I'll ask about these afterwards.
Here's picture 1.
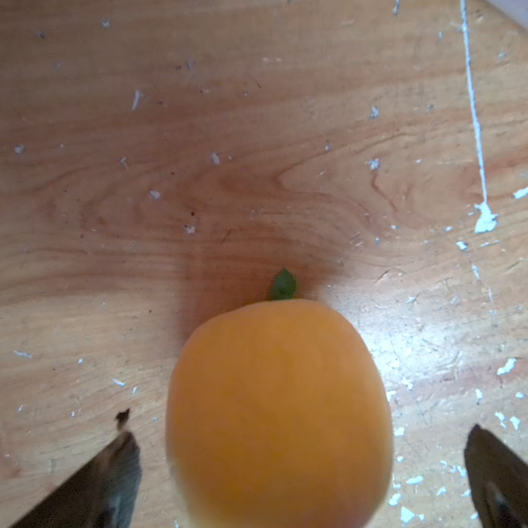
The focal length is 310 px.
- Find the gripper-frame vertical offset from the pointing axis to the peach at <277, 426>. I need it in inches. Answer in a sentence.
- In the end effector frame, the vertical misalignment between the approach axis and the peach at <277, 426> is 0.9 in up.
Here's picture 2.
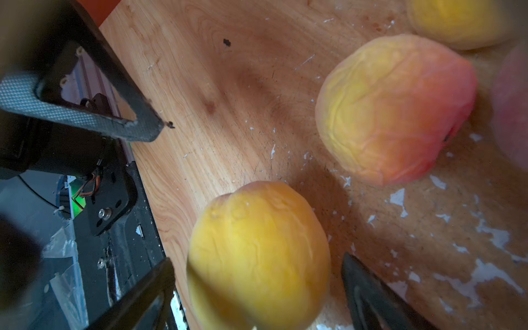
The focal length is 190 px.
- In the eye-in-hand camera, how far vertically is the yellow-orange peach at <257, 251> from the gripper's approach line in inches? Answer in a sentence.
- In the gripper frame, the vertical correction needed to align with the yellow-orange peach at <257, 251> is 0.8 in up.
